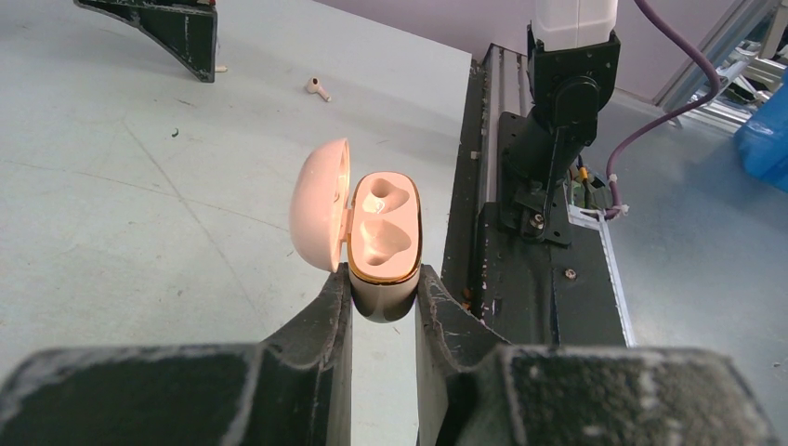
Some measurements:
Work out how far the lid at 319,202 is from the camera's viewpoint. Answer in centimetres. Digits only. 11.1
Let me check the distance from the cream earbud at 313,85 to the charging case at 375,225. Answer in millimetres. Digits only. 343
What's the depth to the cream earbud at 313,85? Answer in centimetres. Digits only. 42.3
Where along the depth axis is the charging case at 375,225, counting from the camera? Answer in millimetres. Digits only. 124
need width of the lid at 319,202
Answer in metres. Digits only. 0.016
